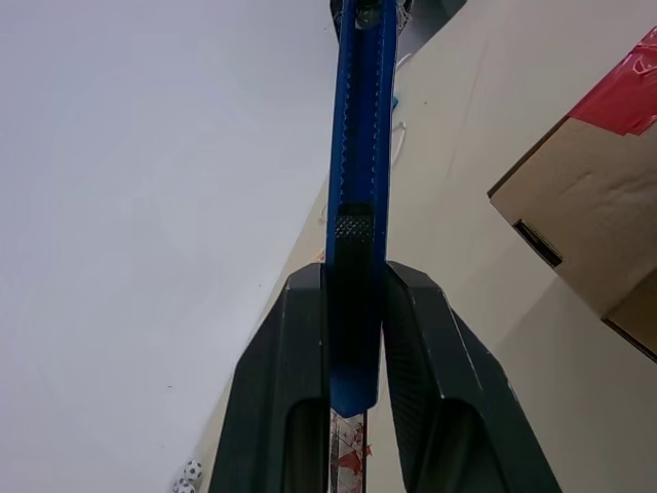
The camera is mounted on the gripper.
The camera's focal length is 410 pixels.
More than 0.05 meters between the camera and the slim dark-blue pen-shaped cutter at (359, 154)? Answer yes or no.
yes
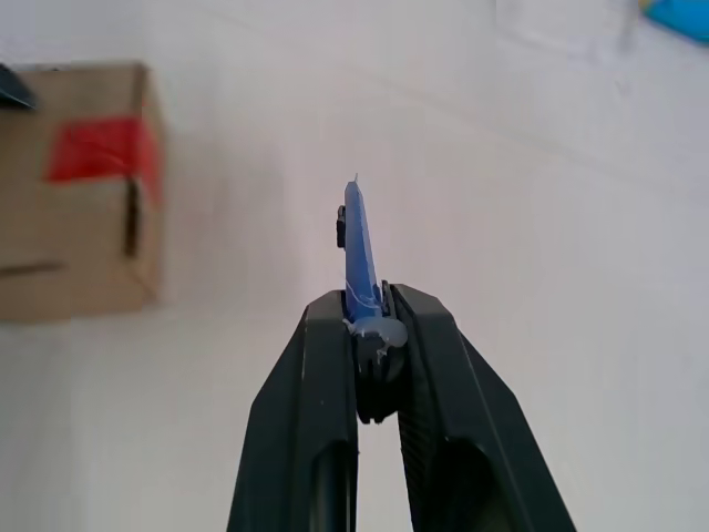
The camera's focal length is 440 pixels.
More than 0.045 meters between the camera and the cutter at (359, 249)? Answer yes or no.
yes
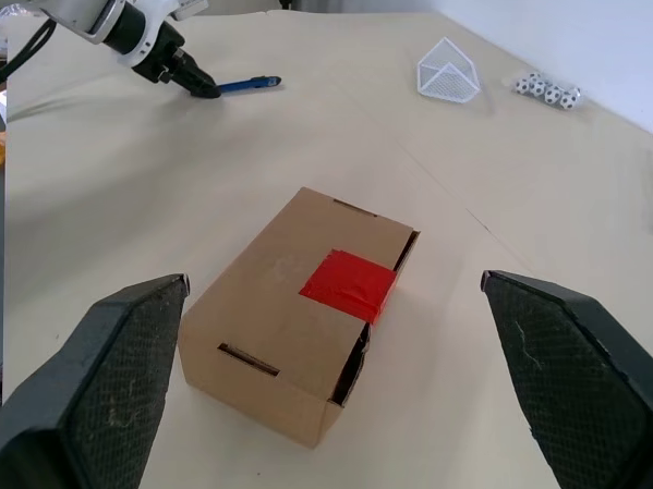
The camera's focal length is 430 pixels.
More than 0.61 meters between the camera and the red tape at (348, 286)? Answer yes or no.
no
